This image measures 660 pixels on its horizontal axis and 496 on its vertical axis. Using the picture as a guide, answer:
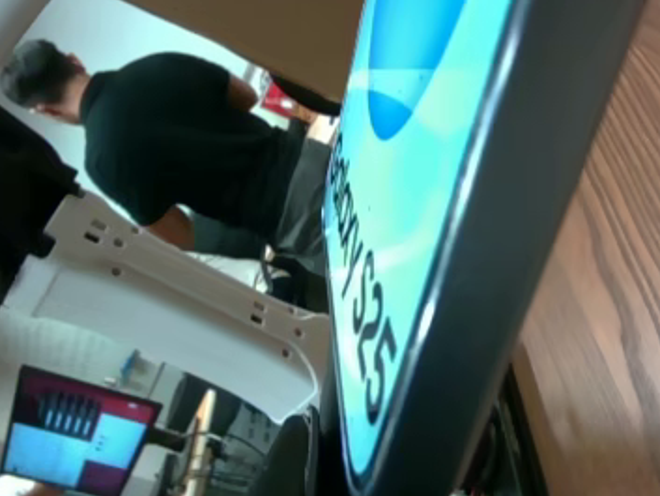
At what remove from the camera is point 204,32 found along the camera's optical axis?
0.836 meters

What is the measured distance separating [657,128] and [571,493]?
25.8 centimetres

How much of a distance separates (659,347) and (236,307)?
25.5 centimetres

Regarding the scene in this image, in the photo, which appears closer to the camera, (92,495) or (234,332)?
(234,332)

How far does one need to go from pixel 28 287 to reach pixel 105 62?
8.779ft

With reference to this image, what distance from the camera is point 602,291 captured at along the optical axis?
42.5 cm

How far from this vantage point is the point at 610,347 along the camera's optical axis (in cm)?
40.2

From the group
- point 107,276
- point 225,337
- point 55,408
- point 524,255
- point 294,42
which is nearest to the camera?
point 524,255

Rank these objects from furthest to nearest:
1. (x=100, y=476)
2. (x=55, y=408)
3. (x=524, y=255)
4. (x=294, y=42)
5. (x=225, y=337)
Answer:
(x=100, y=476) > (x=55, y=408) > (x=294, y=42) > (x=225, y=337) > (x=524, y=255)

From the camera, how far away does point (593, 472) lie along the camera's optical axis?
38.1 centimetres

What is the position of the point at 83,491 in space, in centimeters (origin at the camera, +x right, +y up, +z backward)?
(-76.3, -75.0, -191.5)

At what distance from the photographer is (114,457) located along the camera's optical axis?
6.065 feet

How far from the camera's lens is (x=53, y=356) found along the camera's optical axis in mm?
3546

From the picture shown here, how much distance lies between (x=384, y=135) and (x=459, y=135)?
1.02 inches

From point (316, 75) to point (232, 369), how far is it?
58.7cm

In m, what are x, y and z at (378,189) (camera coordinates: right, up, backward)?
(0.005, 0.006, -0.065)

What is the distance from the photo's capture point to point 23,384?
1682mm

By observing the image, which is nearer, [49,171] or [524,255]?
[524,255]

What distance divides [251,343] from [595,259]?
26.1 cm

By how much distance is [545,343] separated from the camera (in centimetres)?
46.8

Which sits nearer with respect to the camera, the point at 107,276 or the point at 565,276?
the point at 107,276

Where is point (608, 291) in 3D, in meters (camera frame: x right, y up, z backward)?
(0.194, -0.030, -0.419)

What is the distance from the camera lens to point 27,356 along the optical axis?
3.544m
